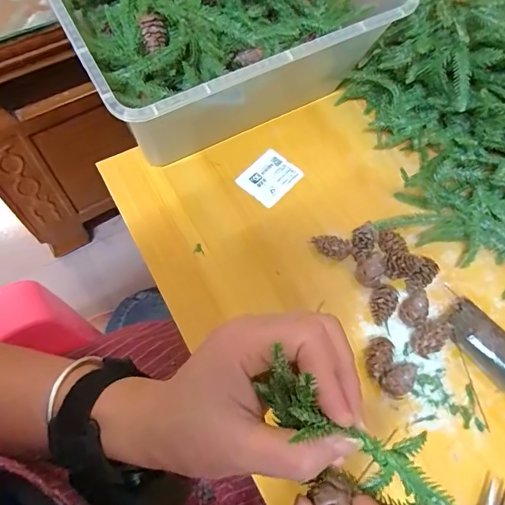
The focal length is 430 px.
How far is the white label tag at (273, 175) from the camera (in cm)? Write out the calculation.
Edge pixels: (251, 195), (287, 159)
Real size ≈ 5.4 cm
Apparent size = sqrt((287 - 251)^2 + (195 - 159)^2) = 51 px
Distance from the camera = focal length * real size / apparent size = 430 * 5.4 / 51 = 45.5 cm
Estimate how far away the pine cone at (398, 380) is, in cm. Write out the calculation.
Edge pixels: (379, 380), (416, 380)
Real size ≈ 3.1 cm
Apparent size = 416 - 379 = 37 px
Distance from the camera = focal length * real size / apparent size = 430 * 3.1 / 37 = 36.0 cm
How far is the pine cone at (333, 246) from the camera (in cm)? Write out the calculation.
Edge pixels: (311, 241), (351, 251)
Real size ≈ 3.9 cm
Apparent size = sqrt((351 - 311)^2 + (251 - 241)^2) = 41 px
Distance from the camera = focal length * real size / apparent size = 430 * 3.9 / 41 = 40.9 cm
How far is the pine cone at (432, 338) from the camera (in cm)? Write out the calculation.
Edge pixels: (427, 319), (427, 358)
Real size ≈ 3.3 cm
Apparent size = 358 - 319 = 39 px
Distance from the camera = focal length * real size / apparent size = 430 * 3.3 / 39 = 36.4 cm
